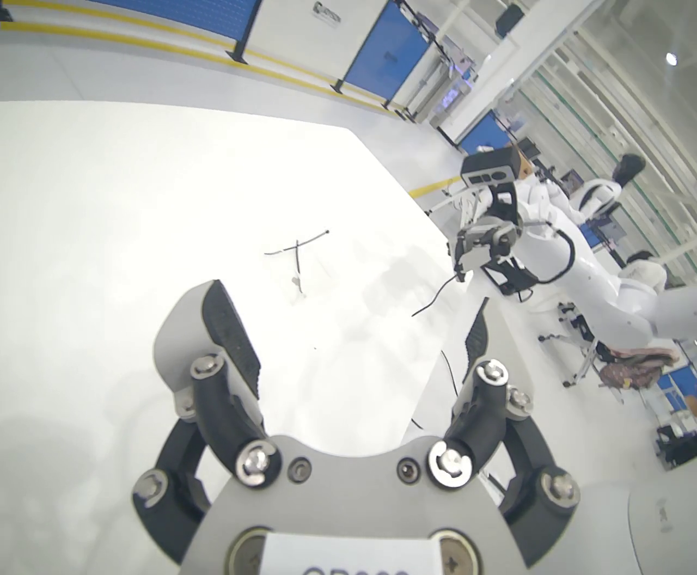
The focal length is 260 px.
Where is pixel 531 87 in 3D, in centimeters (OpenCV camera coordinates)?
(309.9, -351.3, 425.8)

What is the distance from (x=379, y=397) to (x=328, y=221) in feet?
1.019

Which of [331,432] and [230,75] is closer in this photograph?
[331,432]

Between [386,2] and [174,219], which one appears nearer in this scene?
[174,219]

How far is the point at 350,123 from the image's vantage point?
8.924 feet

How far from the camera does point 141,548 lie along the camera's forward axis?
15.3cm

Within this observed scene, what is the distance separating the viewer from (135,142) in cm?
31.9

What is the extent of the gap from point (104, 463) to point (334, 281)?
0.310 m

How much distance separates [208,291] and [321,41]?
324.1 cm

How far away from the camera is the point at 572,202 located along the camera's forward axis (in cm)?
181.3

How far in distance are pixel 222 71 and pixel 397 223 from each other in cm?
207.9

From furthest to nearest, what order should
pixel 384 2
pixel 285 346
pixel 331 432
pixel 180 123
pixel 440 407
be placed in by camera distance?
pixel 384 2 > pixel 440 407 > pixel 180 123 > pixel 285 346 > pixel 331 432

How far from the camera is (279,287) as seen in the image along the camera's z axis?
33.8 cm

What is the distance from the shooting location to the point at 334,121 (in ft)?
8.202

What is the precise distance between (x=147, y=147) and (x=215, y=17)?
218.8 centimetres

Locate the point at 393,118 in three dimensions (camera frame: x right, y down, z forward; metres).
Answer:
(0.606, -2.606, 3.942)

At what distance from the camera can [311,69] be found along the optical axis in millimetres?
2555

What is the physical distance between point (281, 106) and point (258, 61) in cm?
51.0

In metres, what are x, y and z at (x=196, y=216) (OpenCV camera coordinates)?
(-0.197, -0.089, 0.319)

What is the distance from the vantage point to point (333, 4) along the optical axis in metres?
2.070

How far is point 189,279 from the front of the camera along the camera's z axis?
273mm

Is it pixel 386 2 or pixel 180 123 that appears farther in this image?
pixel 386 2

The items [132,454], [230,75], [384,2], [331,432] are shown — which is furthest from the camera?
[384,2]
